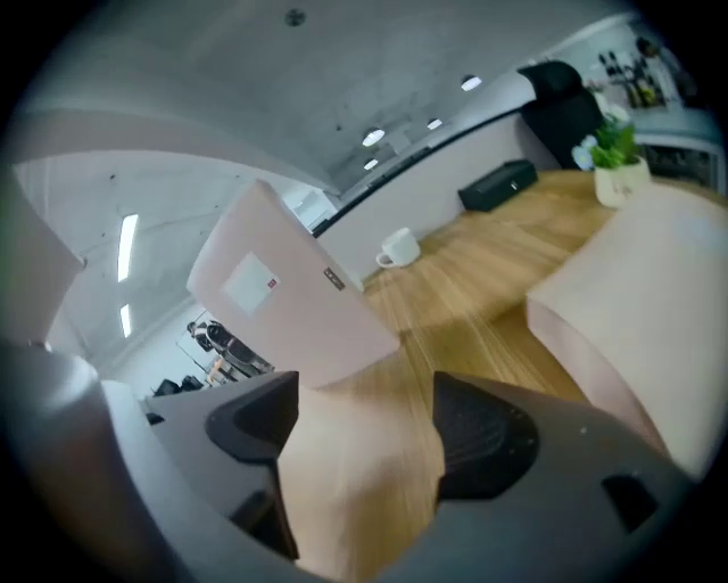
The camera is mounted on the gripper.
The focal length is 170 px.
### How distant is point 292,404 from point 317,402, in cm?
Straight line: 26.1 cm.

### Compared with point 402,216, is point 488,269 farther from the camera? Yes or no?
No

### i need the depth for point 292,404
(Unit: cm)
7.7 cm, roughly.

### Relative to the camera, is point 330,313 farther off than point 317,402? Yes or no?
No

